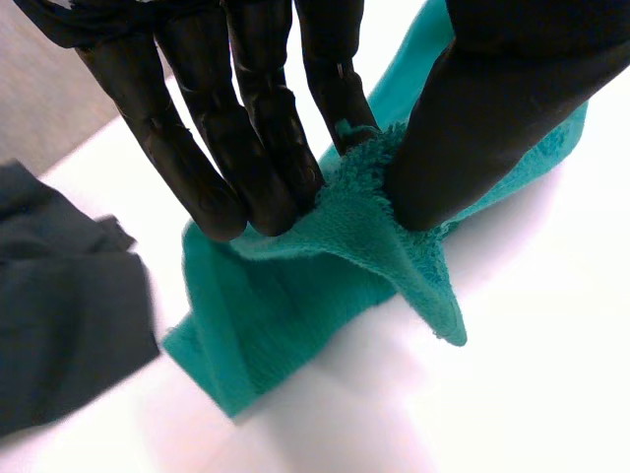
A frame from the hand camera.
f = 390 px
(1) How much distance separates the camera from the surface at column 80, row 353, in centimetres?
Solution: Depth: 27.2 centimetres.
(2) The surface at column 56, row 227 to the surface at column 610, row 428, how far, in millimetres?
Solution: About 416 millimetres apart.
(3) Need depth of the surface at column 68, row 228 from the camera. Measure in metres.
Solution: Close to 0.347 metres.
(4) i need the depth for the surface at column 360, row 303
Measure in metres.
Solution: Roughly 0.231 metres.
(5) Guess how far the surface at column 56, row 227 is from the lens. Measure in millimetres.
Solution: The surface at column 56, row 227 sits about 347 millimetres away.
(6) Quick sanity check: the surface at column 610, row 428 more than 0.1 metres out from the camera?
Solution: Yep.
